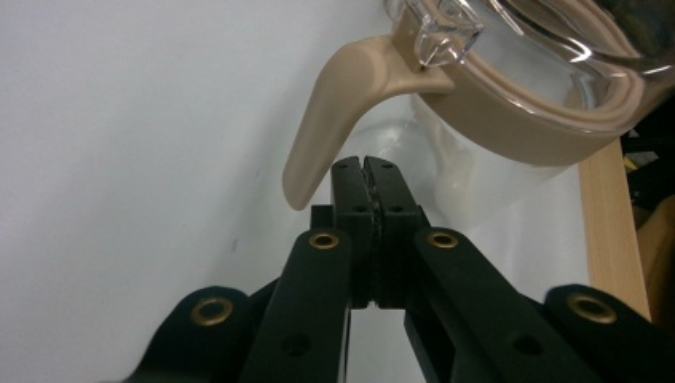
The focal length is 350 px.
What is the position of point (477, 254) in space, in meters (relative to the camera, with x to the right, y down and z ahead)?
(0.029, 0.013, 0.071)

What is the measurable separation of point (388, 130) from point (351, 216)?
0.412 feet

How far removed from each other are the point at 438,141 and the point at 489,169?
0.115ft

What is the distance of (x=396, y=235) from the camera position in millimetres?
84

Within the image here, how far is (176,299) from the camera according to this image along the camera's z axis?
0.420 ft

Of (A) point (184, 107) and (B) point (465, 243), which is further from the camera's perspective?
(A) point (184, 107)

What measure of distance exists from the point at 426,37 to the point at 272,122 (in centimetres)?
11.6

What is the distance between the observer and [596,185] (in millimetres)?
247

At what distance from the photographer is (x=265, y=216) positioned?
6.03 inches

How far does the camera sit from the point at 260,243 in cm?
14.7

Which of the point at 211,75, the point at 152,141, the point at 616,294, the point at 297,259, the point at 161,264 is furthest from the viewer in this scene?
the point at 616,294

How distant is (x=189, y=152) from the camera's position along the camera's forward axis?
6.21 inches

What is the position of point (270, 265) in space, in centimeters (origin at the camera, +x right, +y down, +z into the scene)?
(-2.8, 3.1, 14.4)

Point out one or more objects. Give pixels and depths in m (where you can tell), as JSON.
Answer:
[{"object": "tan curved lever", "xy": [329, 112], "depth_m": 0.089}, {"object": "lid ring", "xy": [517, 126]}]

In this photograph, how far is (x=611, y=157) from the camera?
26.8cm

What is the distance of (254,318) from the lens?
0.206ft

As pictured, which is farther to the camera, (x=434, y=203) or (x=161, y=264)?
(x=434, y=203)

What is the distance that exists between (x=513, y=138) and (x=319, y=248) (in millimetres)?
71
